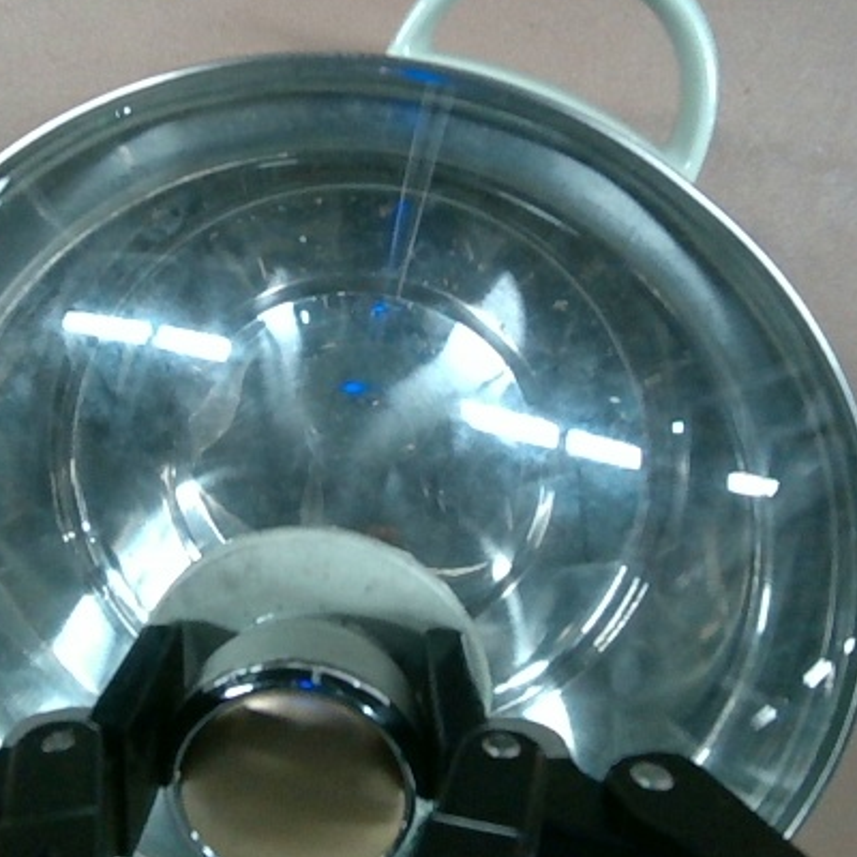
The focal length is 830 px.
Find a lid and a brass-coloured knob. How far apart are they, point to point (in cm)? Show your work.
Lid: pixel (369, 403), depth ≈ 22.7 cm
Brass-coloured knob: pixel (294, 785), depth ≈ 13.5 cm
Difference in the image plane ≈ 6.2 cm
Depth difference = 22.7 - 13.5 = 9.2 cm
Distance = √(difference in the image plane² + depth difference²) = √(6.2² + 9.2²) = 11.1 cm
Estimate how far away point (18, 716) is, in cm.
21.8
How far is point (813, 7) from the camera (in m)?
0.27
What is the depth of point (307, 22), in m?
0.28
